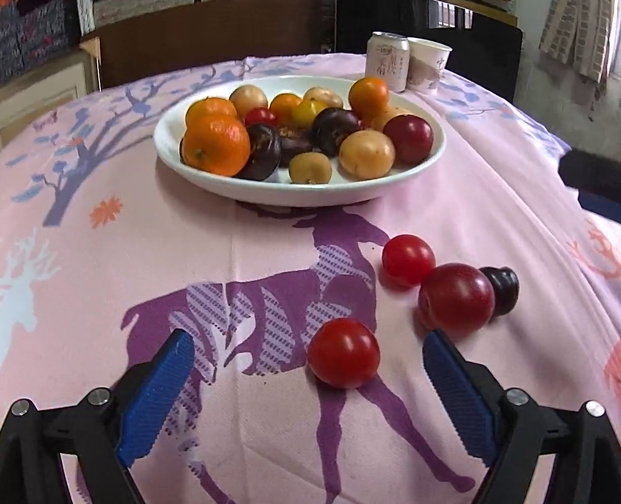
In this photo, of the white plate at pixel (434,154) and the surface at (99,275), the one closer to the camera is the surface at (99,275).
From the lens, the red tomato at pixel (344,353) is about 11.7 cm away.
From the lens, the red plum at pixel (457,299) is about 12.8 cm away.
The distance of the dark cherry at pixel (505,288) from the surface at (230,327) is about 14.7 cm.
The straight-line distance between the surface at (301,293) and the white plate at pixel (434,154) is 13.8 cm.
From where the picture was taken, the dark cherry at pixel (505,288) is about 14.5 cm away.
The direct distance between the red tomato at pixel (344,353) and the smaller tomato at pixel (407,259) works out to 6.6 cm.
